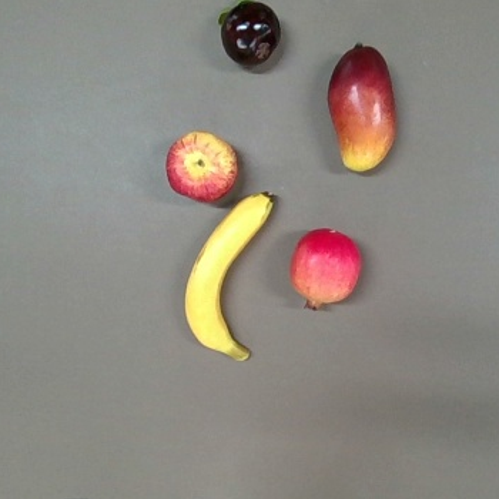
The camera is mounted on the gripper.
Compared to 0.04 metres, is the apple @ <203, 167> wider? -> yes
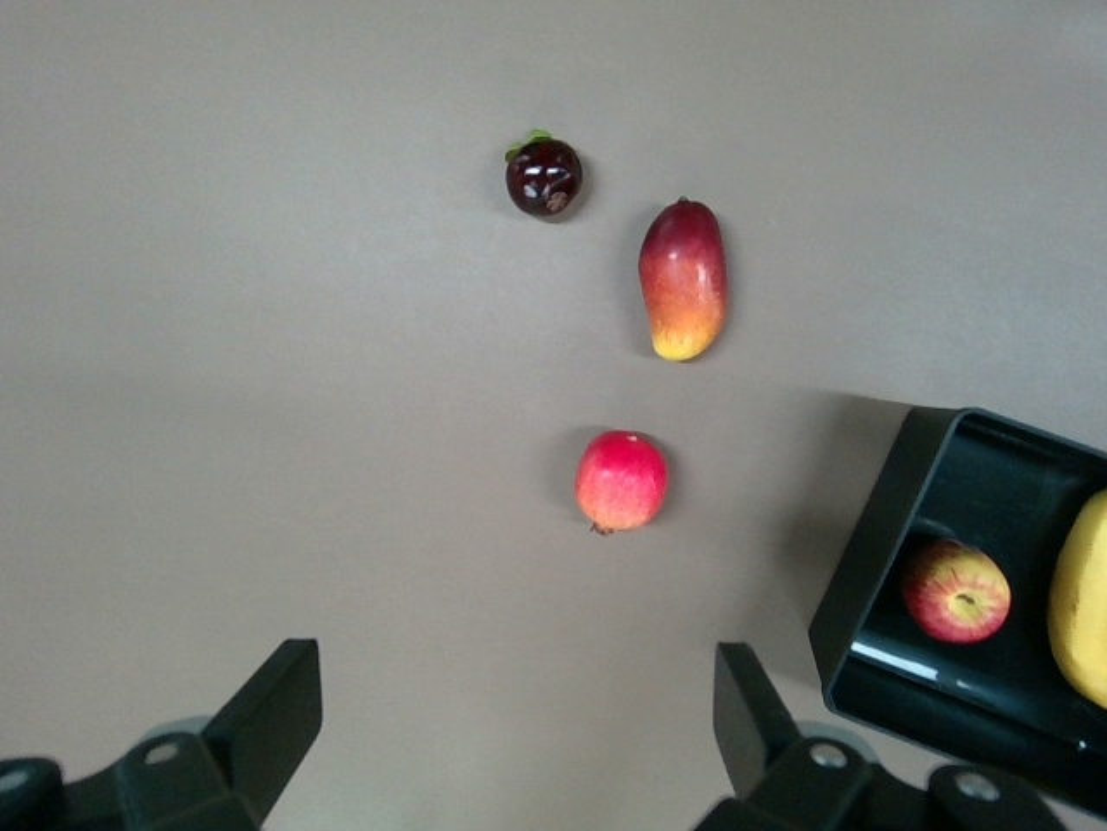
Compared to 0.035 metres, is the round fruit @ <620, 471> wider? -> yes
